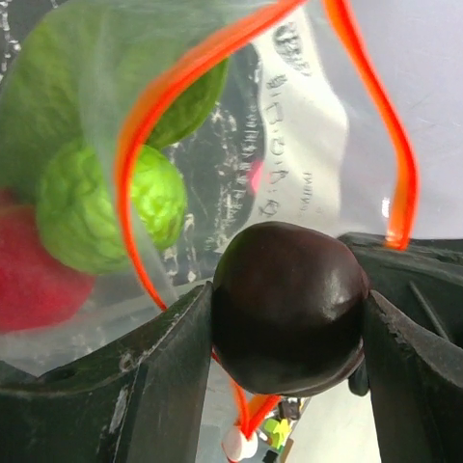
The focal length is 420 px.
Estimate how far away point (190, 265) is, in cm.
54.4
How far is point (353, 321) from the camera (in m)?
0.14
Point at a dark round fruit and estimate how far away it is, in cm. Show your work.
Location: (289, 284)
Opposite edges: (284, 395), (294, 224)
Apparent size = √((294 − 284)² + (395 − 224)²) = 171 px
Actual size ≈ 5.8 cm
Depth = focal length × actual size ÷ apparent size = 420 × 5.8 ÷ 171 = 14.2 cm
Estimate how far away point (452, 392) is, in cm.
5.9
